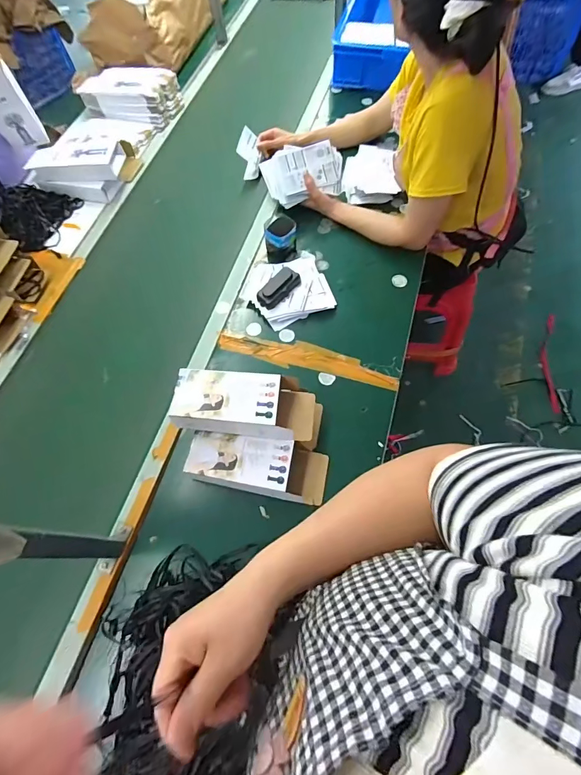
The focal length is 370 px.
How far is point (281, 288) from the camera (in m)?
0.840
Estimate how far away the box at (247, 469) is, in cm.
70.1
